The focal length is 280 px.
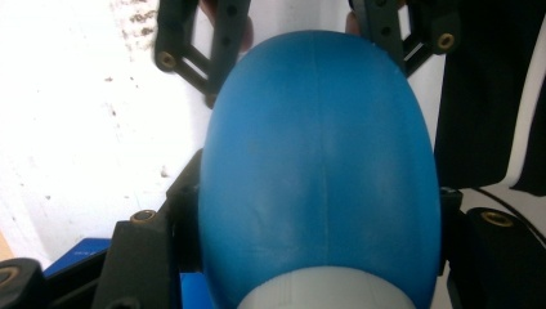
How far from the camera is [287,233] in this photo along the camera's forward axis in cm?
6.3

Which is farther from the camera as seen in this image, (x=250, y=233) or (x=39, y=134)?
(x=39, y=134)

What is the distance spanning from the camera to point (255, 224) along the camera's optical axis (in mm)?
65

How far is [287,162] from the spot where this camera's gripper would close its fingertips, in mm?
49

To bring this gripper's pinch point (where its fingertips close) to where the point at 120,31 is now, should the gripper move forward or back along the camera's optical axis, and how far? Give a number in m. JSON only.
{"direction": "forward", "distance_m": 0.126}

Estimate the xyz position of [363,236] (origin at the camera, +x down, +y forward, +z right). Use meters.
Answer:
(0.018, 0.063, 0.020)

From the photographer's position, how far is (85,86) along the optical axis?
264 millimetres

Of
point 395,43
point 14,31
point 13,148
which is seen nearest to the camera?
point 395,43

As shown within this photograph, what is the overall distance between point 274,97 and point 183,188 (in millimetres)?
39

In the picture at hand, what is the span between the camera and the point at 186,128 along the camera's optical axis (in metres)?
0.267

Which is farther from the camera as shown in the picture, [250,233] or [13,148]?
[13,148]

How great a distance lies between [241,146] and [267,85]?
17mm

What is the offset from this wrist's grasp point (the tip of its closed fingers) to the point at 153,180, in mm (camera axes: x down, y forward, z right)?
(20, 181, -136)

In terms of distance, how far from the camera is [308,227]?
6.3 cm

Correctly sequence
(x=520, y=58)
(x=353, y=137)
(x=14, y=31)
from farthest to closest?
1. (x=520, y=58)
2. (x=14, y=31)
3. (x=353, y=137)

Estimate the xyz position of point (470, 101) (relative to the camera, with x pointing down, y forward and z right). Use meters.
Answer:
(-0.060, 0.308, 0.219)

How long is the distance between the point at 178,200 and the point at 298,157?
0.131 ft

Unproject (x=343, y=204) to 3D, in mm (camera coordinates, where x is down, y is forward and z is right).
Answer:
(11, 63, 16)

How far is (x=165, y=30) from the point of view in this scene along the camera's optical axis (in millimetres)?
98

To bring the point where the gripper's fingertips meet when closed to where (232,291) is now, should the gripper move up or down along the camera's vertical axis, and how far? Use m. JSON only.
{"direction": "down", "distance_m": 0.026}

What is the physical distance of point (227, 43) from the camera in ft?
0.336

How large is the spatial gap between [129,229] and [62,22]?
26.6 centimetres

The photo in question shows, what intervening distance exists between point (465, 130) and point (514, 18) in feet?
0.384

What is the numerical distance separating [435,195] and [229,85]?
6.0 centimetres

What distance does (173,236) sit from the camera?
0.073m

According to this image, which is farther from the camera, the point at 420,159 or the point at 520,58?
the point at 520,58

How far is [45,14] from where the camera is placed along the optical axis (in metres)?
0.242
